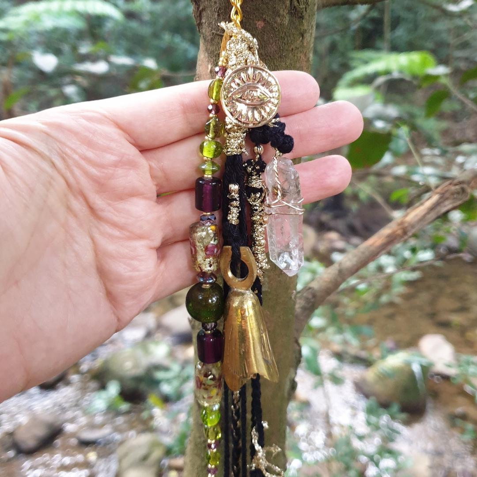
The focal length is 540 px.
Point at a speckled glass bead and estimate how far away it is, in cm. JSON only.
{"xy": [204, 246], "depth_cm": 19.2}
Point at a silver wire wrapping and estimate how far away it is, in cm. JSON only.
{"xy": [279, 193], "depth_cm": 19.5}
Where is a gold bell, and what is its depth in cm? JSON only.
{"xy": [244, 327], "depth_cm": 19.0}
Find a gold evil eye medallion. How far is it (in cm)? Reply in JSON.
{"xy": [250, 96], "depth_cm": 18.4}
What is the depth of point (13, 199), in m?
0.185
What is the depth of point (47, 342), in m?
0.193
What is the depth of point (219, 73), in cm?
18.6
